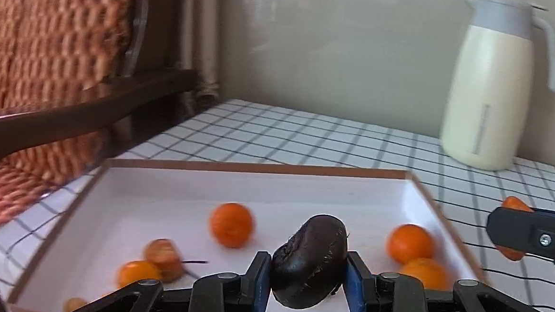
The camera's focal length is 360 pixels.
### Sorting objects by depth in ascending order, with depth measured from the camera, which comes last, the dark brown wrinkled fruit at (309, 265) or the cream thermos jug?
the cream thermos jug

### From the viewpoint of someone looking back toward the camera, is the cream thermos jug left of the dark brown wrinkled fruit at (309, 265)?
yes

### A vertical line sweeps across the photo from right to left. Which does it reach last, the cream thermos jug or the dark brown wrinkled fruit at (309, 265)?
the dark brown wrinkled fruit

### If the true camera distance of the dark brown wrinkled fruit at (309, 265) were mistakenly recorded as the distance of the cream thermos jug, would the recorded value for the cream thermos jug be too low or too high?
too low

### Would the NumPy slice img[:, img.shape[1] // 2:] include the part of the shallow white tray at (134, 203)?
no

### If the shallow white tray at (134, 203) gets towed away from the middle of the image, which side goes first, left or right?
left

